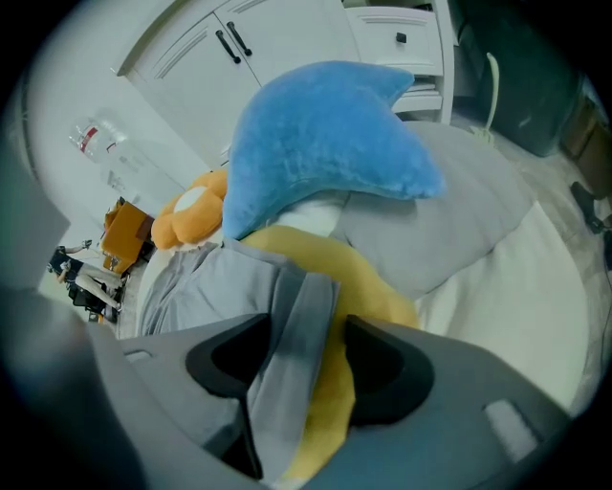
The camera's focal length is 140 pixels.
Question: Tell me how far into the scene the yellow cushion near [382, 298] sits, measured from the camera. [cm] No need to be exact.
Answer: 11 cm.

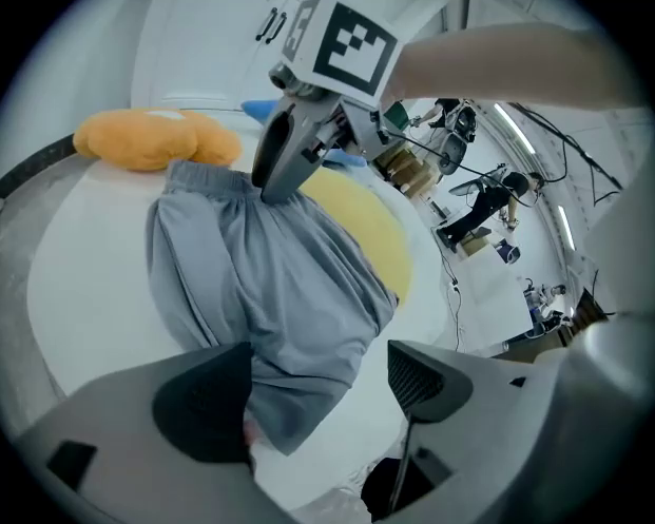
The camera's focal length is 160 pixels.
Question: Tell me how far into the scene the shorts near [275, 278] sits, measured from the camera. [cm] No need to be exact.
Answer: 13 cm.

